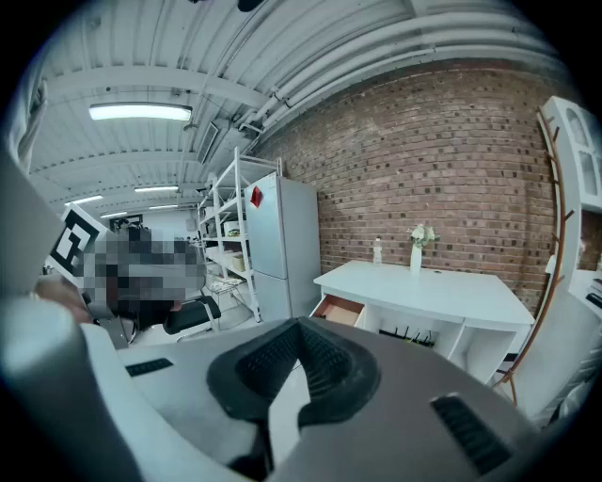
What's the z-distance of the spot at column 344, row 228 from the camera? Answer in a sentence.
The depth is 1.3 metres.
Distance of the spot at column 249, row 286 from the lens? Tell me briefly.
Estimated at 1.5 metres.
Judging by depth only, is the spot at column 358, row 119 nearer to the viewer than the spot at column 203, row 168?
Yes
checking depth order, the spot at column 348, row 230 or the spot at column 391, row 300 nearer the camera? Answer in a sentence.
The spot at column 391, row 300 is closer.
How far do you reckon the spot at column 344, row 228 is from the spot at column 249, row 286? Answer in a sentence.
I get 1.2 metres.
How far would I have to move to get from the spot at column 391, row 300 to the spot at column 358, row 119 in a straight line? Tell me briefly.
About 1.5 metres.
